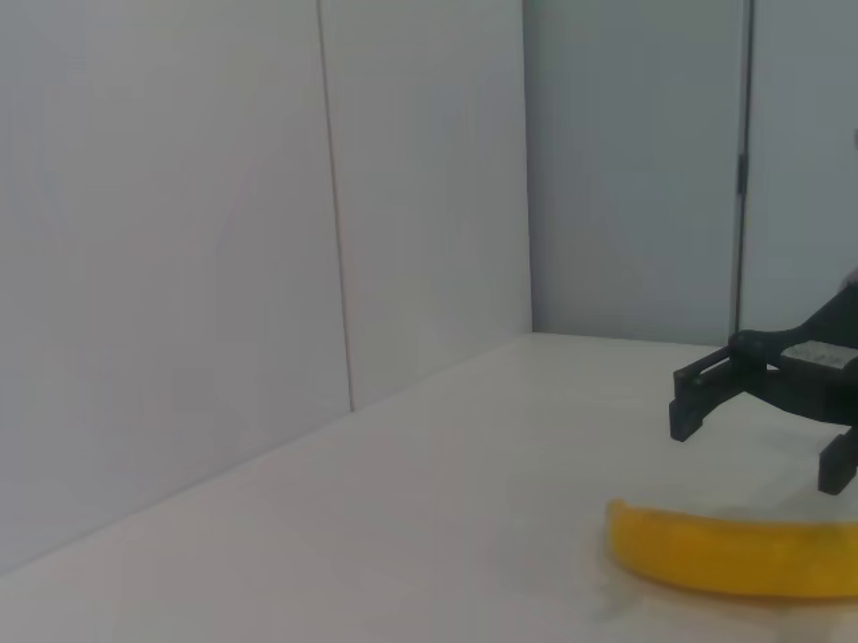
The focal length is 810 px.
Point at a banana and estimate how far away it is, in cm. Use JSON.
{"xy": [739, 549], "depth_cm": 41.3}
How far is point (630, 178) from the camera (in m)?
0.976
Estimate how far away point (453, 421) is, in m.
0.708
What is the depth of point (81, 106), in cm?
49.5
